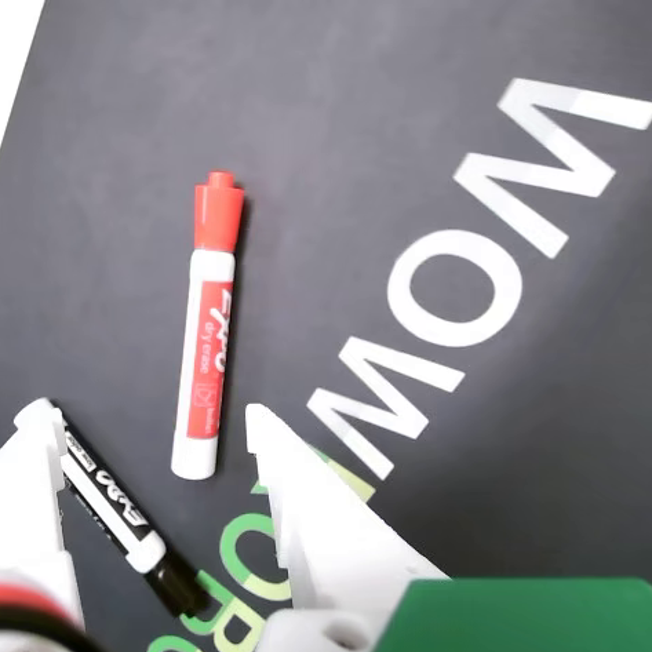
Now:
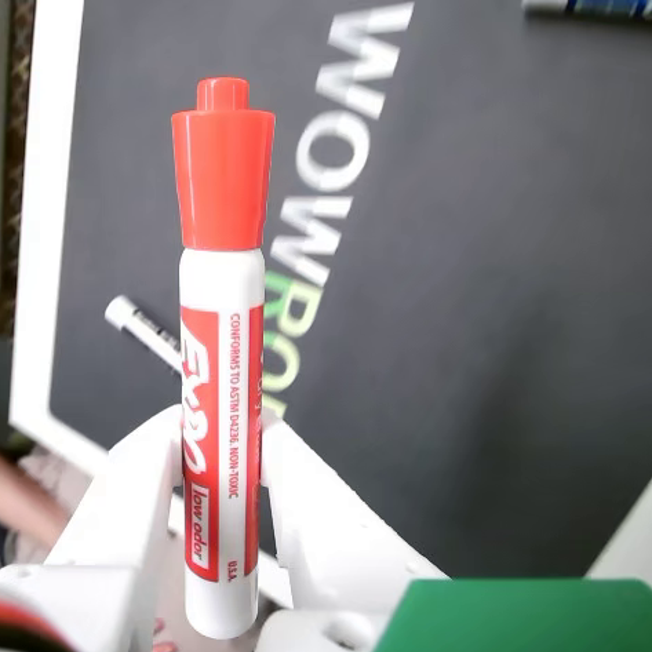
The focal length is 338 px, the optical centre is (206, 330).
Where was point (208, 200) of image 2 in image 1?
moved
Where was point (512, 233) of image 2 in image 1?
out of view
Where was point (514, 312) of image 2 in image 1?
out of view
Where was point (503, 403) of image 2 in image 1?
out of view
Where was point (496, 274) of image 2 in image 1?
out of view
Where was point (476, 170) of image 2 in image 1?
out of view
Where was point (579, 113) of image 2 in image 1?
out of view
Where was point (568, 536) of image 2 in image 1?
out of view
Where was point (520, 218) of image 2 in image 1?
out of view
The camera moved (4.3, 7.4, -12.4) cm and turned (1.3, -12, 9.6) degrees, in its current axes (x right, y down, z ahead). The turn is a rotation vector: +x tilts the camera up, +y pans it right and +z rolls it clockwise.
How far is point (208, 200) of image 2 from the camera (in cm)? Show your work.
In image 1: it moved, so can't triangulate
Estimated depth ~ 9.1 cm
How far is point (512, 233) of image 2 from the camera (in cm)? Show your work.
In image 1: out of view, so can't triangulate
Estimated depth ~ 18.6 cm
